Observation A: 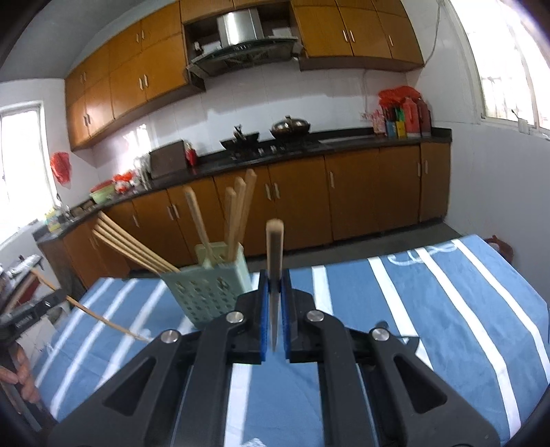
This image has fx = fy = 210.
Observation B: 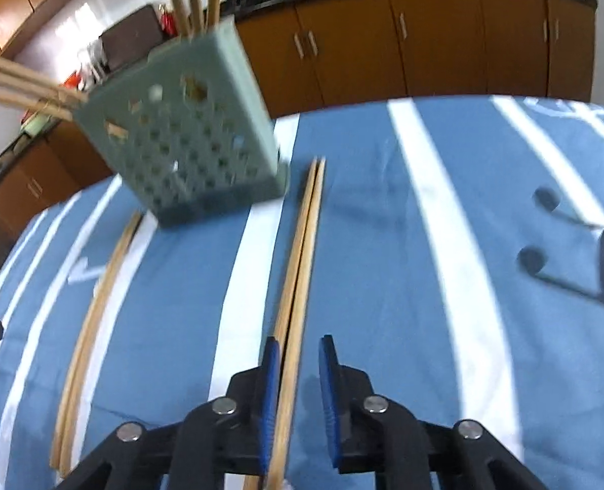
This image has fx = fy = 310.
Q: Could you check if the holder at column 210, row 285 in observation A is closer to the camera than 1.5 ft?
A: Yes.
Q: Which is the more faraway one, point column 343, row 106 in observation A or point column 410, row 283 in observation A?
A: Point column 343, row 106 in observation A.
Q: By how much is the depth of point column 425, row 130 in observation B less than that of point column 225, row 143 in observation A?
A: 4.0 ft.
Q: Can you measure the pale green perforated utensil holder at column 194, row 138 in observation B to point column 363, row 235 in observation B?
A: 0.4 ft.
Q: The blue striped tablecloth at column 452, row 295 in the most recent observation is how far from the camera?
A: 0.5 ft.
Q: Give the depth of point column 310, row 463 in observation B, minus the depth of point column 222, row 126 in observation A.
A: -5.3 ft.
